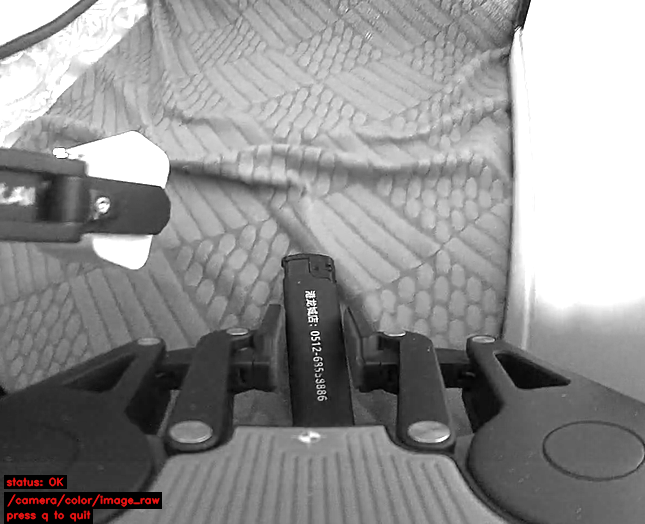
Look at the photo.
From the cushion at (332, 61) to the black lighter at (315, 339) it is 0.254 m.
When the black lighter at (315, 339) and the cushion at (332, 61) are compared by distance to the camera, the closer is the black lighter.
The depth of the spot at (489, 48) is 0.277 m.
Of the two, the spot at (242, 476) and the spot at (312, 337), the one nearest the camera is the spot at (242, 476).
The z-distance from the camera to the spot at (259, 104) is 0.281 m.
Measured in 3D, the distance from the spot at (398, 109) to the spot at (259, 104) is 0.103 m.
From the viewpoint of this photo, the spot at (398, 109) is 0.273 m away.
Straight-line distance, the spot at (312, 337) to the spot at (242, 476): 0.082 m.
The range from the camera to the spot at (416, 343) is 0.093 m.
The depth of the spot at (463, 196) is 0.235 m.
